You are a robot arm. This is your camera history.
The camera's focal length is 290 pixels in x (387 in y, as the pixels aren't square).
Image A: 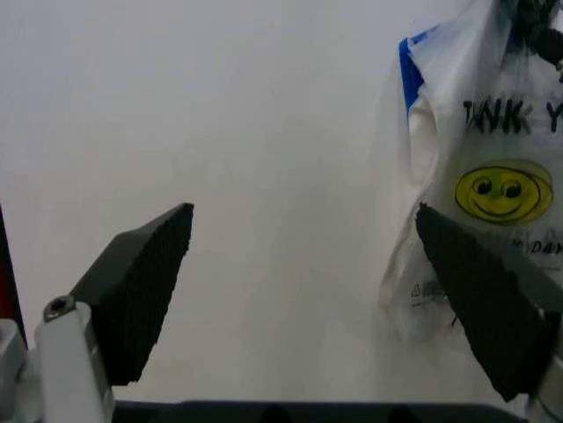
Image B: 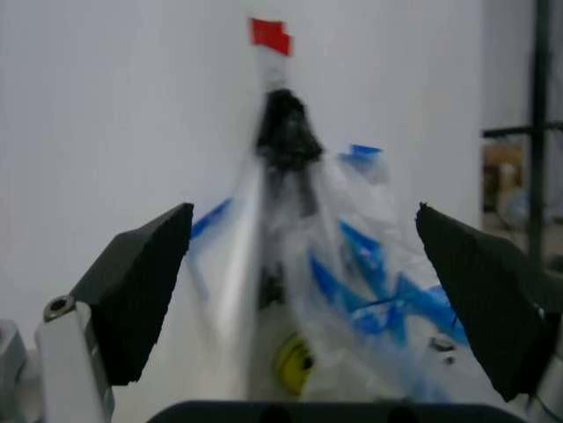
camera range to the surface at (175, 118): 0.31 meters.
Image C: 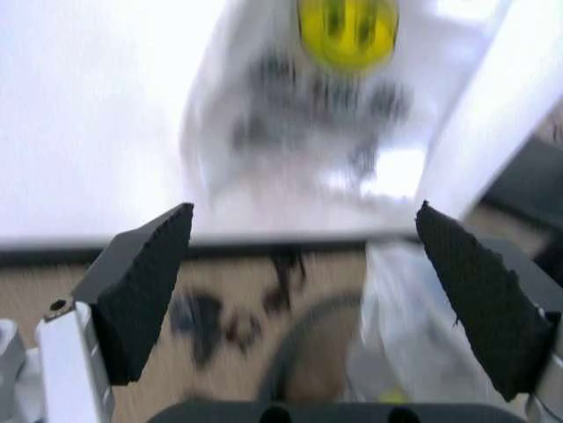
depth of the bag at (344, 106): 0.35 meters.
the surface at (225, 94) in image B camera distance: 0.33 meters.
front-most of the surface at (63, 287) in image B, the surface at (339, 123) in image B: The surface at (63, 287) in image B.
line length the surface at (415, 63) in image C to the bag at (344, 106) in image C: 0.09 meters.
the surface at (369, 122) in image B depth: 0.45 meters.
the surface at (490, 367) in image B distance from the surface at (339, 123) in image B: 0.36 meters.
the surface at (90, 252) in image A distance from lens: 0.46 meters.
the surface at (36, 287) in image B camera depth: 0.26 meters.
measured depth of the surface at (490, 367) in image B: 0.08 meters.
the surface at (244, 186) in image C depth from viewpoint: 0.43 meters.
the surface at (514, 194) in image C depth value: 0.90 meters.
